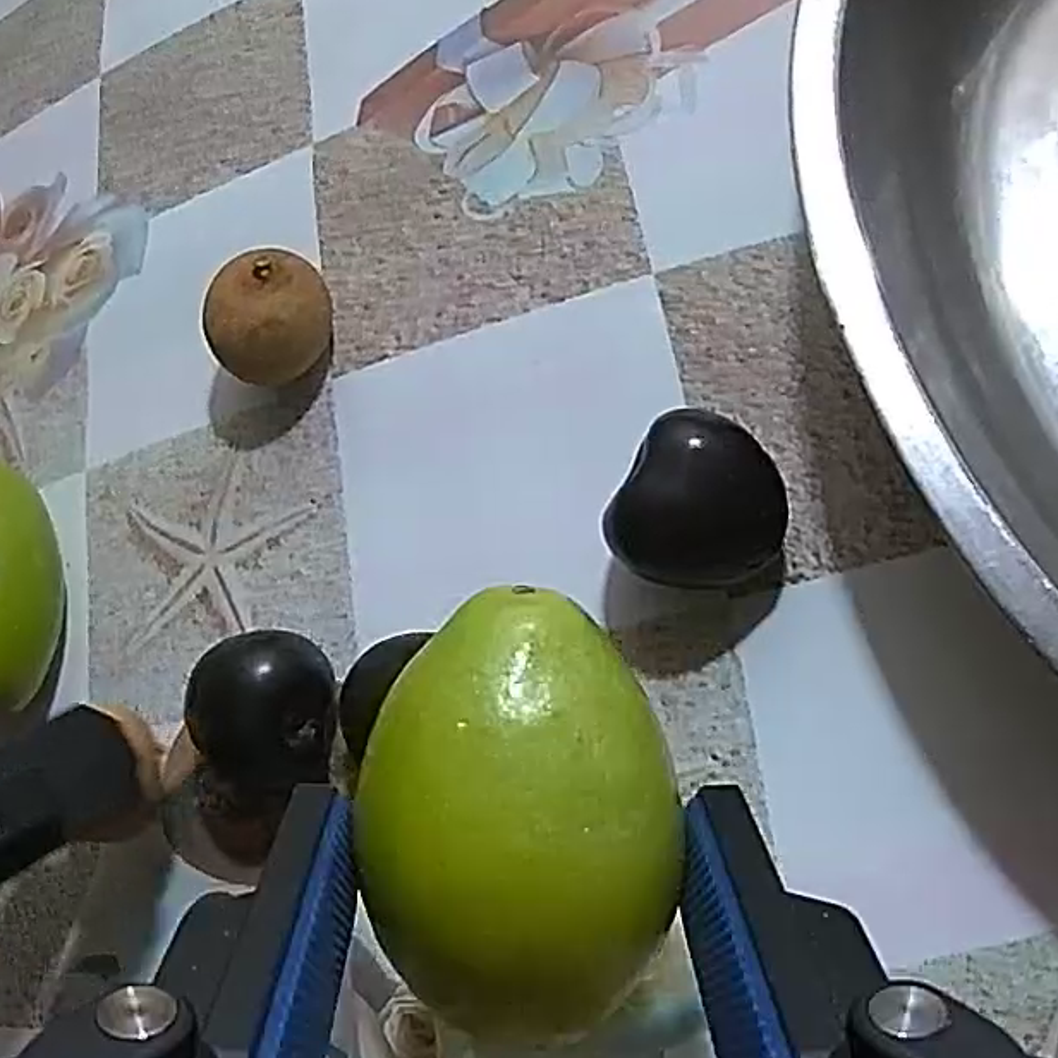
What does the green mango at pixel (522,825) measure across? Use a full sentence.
To grasp the green mango at pixel (522,825), the gripper must open about 3.4 centimetres.
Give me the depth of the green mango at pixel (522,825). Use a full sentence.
The green mango at pixel (522,825) appears at a camera distance of 10.1 centimetres.
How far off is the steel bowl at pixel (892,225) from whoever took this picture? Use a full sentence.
The steel bowl at pixel (892,225) has a depth from the camera of 14.2 centimetres.
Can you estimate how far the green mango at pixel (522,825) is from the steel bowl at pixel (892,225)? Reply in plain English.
Straight-line distance, the steel bowl at pixel (892,225) to the green mango at pixel (522,825): 10.1 centimetres.
